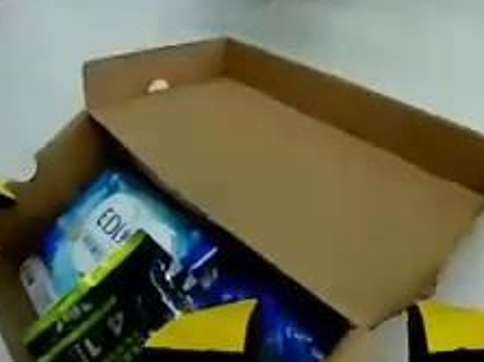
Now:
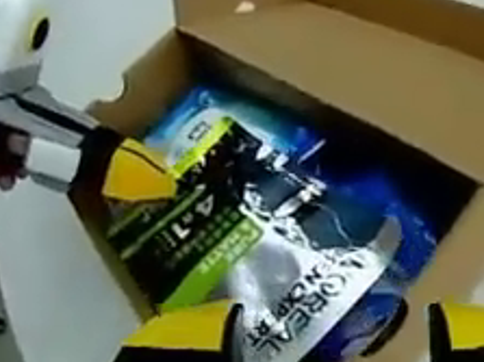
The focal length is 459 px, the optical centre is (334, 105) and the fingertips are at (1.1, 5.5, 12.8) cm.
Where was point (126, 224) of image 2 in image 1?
[42, 331]
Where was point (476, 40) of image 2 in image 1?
[390, 134]
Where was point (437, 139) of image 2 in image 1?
[325, 263]
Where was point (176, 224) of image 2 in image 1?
[89, 339]
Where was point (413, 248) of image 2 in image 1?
out of view
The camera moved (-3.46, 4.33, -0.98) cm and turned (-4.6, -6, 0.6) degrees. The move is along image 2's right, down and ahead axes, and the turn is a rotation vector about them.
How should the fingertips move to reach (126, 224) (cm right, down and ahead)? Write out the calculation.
Same point in image 1: (42, 331)
Lens distortion: too large to triangulate
Depth by eye ≈ 26.5 cm
Right of the camera ≈ -13.3 cm
Down from the camera ≈ 7.6 cm
Offset = (right, down, depth) - fingertips = (-13.3, 7.6, 26.5) - (1.1, 5.5, 12.8) = (-14.4, 2.1, 13.7) cm
Between the fingers? no
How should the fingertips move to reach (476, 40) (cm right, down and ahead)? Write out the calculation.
Same point in image 1: (390, 134)
Lens distortion: too large to triangulate
Depth by eye ≈ 34.3 cm
Right of the camera ≈ 11.0 cm
Down from the camera ≈ -5.1 cm
Offset = (right, down, depth) - fingertips = (11.0, -5.1, 34.3) - (1.1, 5.5, 12.8) = (9.9, -10.6, 21.5) cm
Between the fingers? no
